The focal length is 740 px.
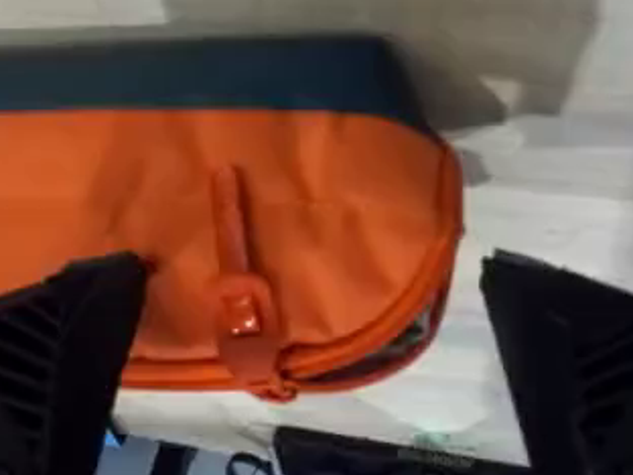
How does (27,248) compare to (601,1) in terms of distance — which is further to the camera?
(27,248)

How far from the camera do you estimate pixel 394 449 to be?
0.455 meters

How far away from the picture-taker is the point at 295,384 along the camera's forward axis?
0.673 feet

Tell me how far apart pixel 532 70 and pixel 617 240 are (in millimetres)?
85

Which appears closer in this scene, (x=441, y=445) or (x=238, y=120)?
(x=238, y=120)

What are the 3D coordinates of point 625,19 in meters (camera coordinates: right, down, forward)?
(0.081, -0.057, 0.193)

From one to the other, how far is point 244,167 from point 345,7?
5.3 centimetres

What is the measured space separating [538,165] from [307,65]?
85 mm

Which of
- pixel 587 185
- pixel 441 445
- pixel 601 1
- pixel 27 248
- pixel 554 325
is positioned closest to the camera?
pixel 554 325

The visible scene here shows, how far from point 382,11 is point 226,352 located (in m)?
0.103

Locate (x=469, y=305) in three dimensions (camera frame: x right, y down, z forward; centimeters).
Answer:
(6.5, 2.9, 31.7)

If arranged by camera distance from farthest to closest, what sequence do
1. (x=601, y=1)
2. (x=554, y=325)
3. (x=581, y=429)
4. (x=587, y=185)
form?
(x=587, y=185)
(x=601, y=1)
(x=554, y=325)
(x=581, y=429)

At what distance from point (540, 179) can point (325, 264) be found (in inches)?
3.60

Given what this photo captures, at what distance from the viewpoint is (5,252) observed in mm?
221

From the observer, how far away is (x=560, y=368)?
14.3 centimetres

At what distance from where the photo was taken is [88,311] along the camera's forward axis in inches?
6.38

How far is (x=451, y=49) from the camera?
21.2 centimetres

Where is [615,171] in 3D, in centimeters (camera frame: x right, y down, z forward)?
(9.5, -2.1, 23.7)

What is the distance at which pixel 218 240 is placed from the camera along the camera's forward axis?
0.654ft

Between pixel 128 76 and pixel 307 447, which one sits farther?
pixel 307 447

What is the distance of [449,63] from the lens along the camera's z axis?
0.709 ft

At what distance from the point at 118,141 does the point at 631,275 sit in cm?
19.0

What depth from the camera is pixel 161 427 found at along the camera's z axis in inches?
20.62
